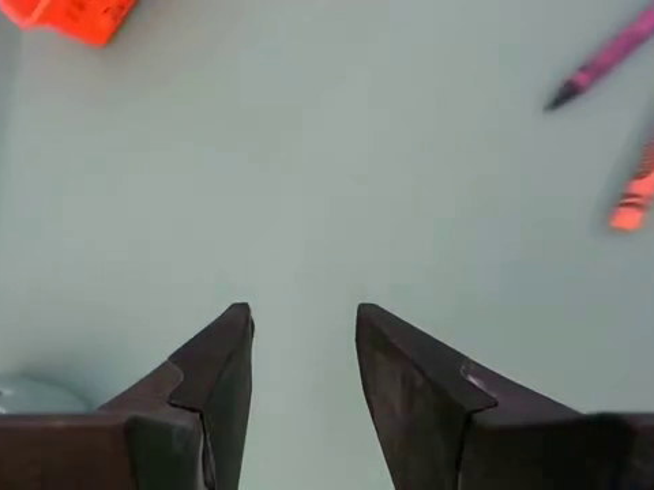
Depth aside, aligning with the purple-pink crayon needs a move of sixteen centimetres right and eight centimetres up.
The approach depth from the fingertips to the purple-pink crayon is about twelve centimetres.
